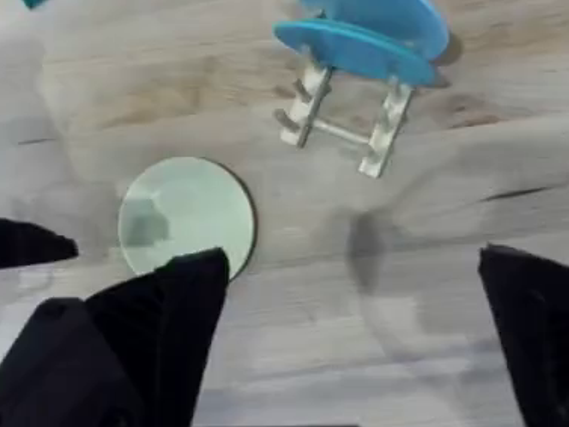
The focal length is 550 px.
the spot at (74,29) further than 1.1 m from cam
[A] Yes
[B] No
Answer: B
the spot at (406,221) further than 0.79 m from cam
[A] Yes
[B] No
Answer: B
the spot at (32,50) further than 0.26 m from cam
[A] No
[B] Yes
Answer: B
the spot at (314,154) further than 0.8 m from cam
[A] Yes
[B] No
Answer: B
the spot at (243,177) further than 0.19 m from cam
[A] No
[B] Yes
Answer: B
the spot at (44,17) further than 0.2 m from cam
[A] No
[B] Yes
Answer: B
